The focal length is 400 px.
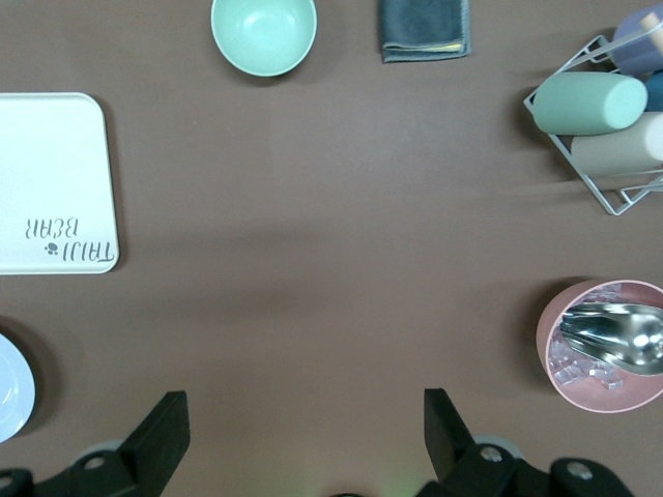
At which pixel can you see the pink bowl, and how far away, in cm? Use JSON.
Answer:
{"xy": [591, 395], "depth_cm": 60.5}

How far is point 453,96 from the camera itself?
58.0cm

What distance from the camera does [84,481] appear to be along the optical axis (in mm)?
96

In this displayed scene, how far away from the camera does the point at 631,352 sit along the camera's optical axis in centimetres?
57.1

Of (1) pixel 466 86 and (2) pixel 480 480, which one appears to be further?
(1) pixel 466 86

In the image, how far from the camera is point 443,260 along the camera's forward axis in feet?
2.046

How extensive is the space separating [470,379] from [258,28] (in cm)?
62.8

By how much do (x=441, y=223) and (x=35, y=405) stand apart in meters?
0.736

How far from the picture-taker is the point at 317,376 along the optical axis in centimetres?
65.9

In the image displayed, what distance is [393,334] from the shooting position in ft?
2.119

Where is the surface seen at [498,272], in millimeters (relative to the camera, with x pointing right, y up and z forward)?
(258, -36, 627)

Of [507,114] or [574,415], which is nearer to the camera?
[507,114]

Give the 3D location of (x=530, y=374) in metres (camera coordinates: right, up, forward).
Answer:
(0.325, -0.205, 0.658)

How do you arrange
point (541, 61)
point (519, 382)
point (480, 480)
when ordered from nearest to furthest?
point (480, 480) → point (541, 61) → point (519, 382)

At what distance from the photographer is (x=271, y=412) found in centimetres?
67.1

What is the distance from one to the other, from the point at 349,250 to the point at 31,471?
675 millimetres

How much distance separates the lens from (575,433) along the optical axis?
67.6cm

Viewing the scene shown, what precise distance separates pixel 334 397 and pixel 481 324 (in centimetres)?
26.8
